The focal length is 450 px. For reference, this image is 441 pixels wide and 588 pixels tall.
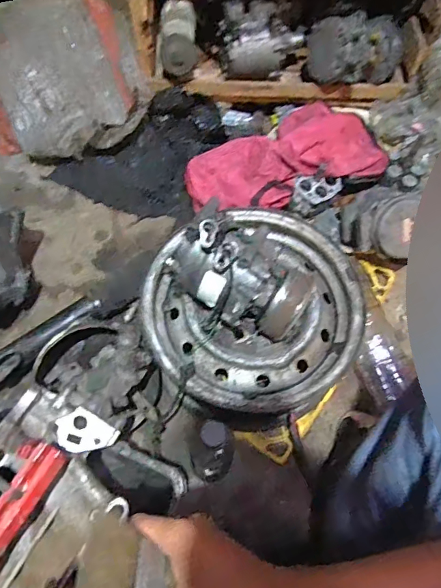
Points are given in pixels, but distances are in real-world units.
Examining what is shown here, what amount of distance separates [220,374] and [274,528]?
0.26m

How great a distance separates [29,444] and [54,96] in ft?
2.33

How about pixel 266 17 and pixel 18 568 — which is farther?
pixel 266 17

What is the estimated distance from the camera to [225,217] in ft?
2.04

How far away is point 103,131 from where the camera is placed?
91.4 cm

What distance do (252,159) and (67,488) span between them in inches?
26.01

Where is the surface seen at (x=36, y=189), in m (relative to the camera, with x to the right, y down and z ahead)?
(-0.397, -0.226, 0.963)

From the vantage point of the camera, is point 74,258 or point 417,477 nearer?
point 417,477

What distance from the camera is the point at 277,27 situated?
2.915 ft

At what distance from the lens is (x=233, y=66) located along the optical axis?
36.13 inches

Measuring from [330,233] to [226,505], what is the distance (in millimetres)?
540

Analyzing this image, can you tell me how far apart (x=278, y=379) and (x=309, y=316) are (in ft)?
0.36

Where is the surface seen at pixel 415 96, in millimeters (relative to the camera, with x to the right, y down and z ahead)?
(385, -391, 899)

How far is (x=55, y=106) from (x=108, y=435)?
689 mm

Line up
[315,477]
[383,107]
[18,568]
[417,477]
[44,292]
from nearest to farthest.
[417,477] → [18,568] → [315,477] → [44,292] → [383,107]

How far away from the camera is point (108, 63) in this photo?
37.40 inches

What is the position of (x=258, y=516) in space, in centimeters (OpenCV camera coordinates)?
(6.0, 35.5, 70.9)

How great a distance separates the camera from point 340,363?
2.218 feet

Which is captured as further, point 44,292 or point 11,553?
point 44,292

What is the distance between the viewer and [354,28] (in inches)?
33.07

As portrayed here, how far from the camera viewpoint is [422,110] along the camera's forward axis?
898mm

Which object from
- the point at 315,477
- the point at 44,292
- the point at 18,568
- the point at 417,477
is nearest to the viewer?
the point at 417,477

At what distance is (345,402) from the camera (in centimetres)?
79.1
